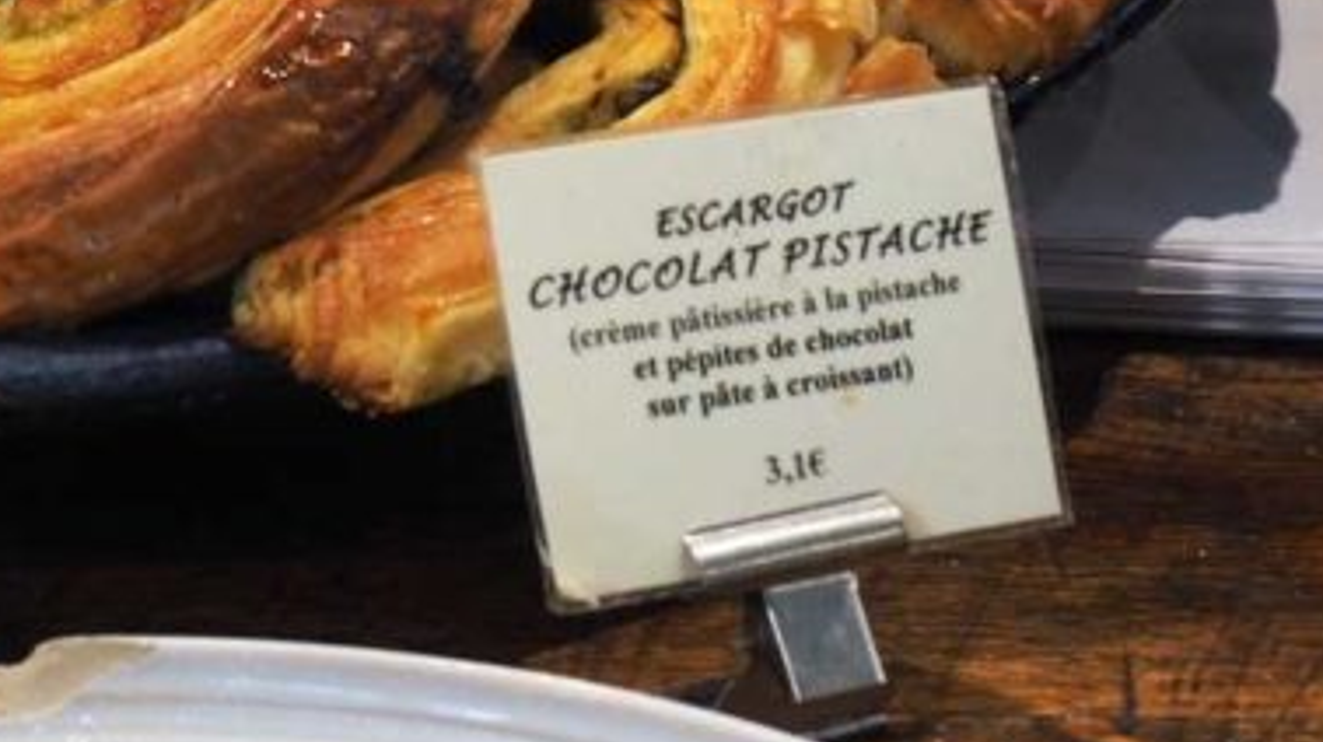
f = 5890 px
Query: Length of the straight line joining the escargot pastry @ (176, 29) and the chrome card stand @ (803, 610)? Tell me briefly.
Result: ~10.7 cm
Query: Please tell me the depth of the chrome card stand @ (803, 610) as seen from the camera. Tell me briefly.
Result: 73.0 cm or so.
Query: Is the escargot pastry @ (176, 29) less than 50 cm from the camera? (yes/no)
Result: no
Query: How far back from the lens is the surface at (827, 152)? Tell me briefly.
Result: Around 72.6 cm.
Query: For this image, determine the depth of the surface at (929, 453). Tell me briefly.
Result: I'd estimate 73.0 cm.
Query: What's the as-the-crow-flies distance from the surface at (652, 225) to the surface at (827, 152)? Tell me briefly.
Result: Somewhere around 2.5 cm.
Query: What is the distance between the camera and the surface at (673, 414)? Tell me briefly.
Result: Maybe 72.0 cm.
